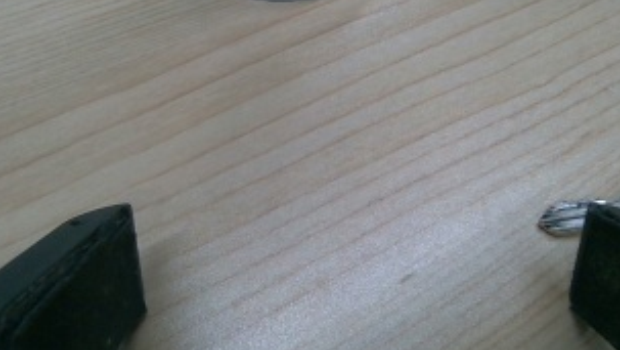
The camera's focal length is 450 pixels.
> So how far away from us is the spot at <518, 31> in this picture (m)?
0.133
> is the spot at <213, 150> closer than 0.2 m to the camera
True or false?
True.
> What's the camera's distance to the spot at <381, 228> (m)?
0.102
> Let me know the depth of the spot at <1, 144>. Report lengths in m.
0.114
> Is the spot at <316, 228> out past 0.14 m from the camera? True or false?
False.
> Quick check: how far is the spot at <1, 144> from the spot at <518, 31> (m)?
0.147
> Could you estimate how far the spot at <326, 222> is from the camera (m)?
0.103
